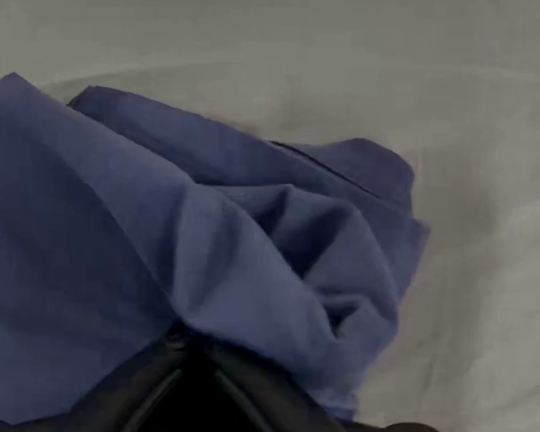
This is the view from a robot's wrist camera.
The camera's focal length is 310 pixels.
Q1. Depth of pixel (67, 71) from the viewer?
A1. 5.9 inches

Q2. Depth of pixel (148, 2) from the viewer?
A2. 6.4 inches

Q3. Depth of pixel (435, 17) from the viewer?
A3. 6.5 inches

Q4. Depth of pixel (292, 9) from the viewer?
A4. 6.2 inches

